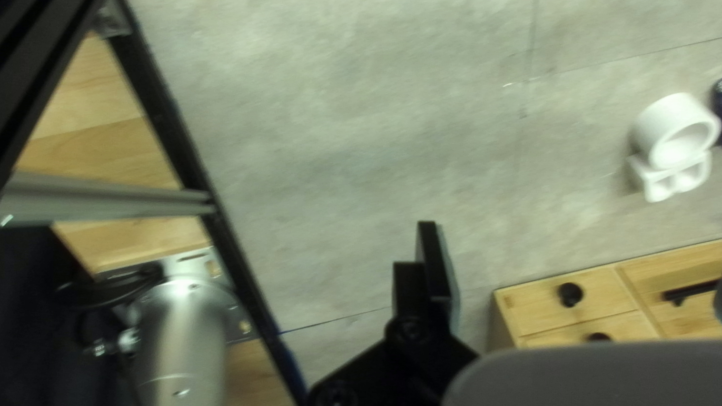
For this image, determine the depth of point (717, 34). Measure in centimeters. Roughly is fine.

47

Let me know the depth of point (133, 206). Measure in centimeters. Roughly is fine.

31

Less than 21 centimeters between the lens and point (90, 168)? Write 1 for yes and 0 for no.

0

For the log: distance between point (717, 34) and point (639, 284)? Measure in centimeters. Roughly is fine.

32

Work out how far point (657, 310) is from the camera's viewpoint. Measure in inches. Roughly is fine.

25

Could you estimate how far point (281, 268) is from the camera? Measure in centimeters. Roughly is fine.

59

